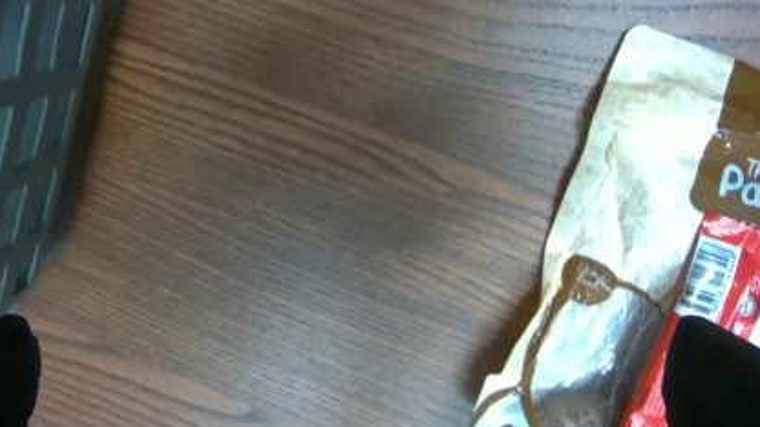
> Relative to my fingertips, how far to the side is the barcode?
right 144 mm
> In this image, how far are the gripper's fingertips from the packet at pixel (738, 154)?
about 208 mm
> The barcode: still ahead of the fingertips after they advance 150 mm in the direction they face? Write 1 for yes and 0 for no.
0
